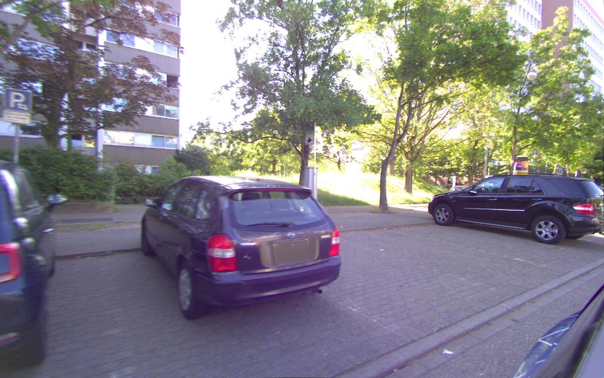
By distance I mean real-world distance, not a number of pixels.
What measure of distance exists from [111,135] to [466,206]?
96.5 feet

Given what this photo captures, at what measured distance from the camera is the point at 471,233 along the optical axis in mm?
8406

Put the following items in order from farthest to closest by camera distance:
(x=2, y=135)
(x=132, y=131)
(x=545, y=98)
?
1. (x=132, y=131)
2. (x=2, y=135)
3. (x=545, y=98)

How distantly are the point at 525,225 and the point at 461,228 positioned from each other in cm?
160

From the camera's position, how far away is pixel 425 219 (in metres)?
10.8

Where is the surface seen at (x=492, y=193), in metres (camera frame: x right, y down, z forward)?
(5.73, 0.23, 9.22)

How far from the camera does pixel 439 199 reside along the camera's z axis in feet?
35.4

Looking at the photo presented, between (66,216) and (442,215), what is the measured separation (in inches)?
450

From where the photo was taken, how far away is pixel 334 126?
1287cm

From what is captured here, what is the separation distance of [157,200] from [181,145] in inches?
1131

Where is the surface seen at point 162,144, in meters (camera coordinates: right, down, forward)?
(-13.37, -3.86, 30.77)

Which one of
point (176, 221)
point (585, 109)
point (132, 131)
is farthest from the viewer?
point (132, 131)

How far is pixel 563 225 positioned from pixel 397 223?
3995 millimetres

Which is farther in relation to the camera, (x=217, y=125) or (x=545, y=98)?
(x=545, y=98)

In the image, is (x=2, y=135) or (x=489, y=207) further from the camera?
(x=2, y=135)

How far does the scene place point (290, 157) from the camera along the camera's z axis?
43320 millimetres

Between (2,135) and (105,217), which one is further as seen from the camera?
(2,135)

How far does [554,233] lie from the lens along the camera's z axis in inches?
313

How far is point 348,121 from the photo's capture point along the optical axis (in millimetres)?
10554

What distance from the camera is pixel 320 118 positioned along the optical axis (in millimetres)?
10792

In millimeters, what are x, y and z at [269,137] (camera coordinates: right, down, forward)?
(-1633, -2638, 18071)

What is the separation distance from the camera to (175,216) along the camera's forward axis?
3727mm

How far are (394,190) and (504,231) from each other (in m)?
14.0
